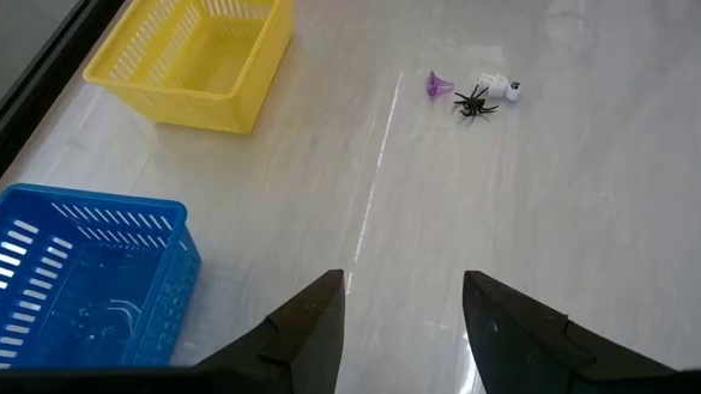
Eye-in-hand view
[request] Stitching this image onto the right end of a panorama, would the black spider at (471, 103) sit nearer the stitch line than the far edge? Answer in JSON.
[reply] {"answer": "no"}
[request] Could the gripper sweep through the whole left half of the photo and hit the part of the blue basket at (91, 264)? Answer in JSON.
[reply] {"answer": "yes"}
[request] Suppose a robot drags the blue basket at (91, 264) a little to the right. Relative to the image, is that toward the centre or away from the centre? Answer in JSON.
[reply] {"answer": "toward the centre"}
